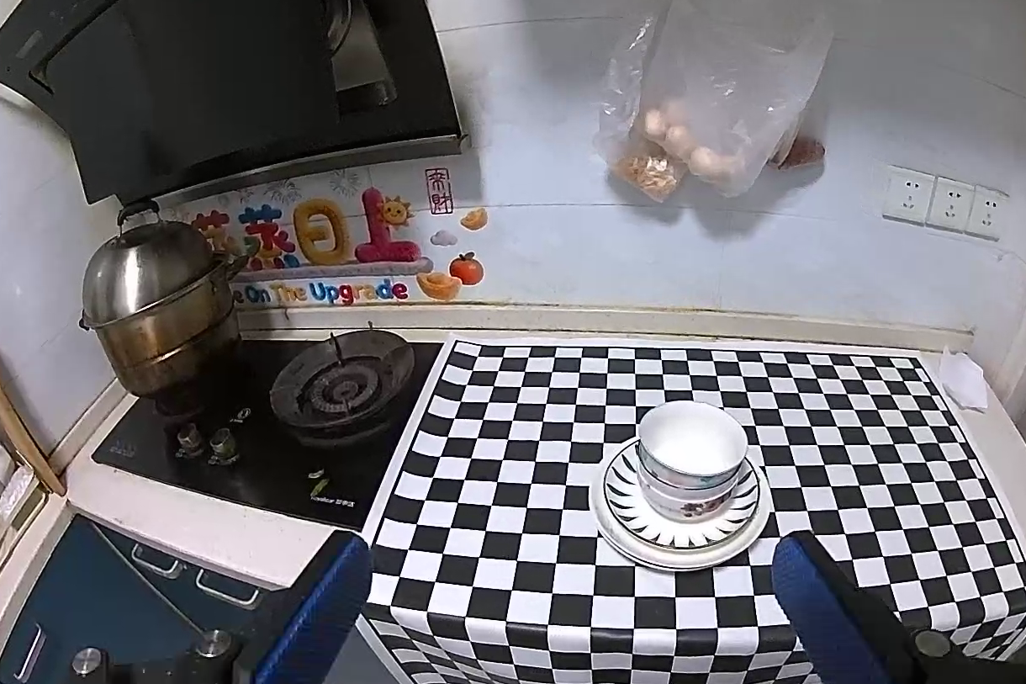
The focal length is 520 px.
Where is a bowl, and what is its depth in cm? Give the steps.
Pixel: (690, 447)
Opposite edges: (640, 421), (738, 469)
Apparent size = sqrt((738 - 640)^2 + (469 - 421)^2) = 109 px
Real size: about 11.2 cm
Distance = focal length * real size / apparent size = 520 * 11.2 / 109 = 53.4 cm
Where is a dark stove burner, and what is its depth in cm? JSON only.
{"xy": [339, 389], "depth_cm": 75.8}
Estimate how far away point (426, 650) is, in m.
0.530
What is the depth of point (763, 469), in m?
0.627
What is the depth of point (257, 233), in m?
0.847
